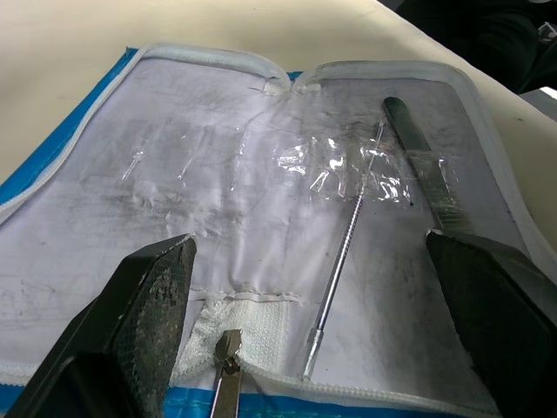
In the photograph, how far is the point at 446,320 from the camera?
8.7 cm

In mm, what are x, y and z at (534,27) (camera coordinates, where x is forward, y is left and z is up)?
(801, -602, 427)

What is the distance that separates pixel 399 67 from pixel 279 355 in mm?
155

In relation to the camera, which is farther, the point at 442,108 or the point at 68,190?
the point at 442,108

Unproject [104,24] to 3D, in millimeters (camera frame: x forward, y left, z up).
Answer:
(260, 135, 141)

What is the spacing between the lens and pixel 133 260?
7.3 cm

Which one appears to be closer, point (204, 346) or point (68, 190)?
point (204, 346)

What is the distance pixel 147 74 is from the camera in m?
0.17

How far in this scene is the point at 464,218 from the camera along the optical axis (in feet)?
0.36

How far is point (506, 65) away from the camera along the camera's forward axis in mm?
792

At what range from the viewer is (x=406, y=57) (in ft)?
0.69

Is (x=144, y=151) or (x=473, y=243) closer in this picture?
(x=473, y=243)

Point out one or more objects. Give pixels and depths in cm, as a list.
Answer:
- thin probe (344, 252): 10.1 cm

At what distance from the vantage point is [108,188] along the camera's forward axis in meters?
0.12

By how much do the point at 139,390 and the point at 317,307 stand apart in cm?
4.6

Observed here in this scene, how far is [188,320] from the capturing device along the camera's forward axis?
0.09 metres

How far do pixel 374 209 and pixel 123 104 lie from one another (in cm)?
12.0

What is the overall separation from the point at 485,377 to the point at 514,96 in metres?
0.16
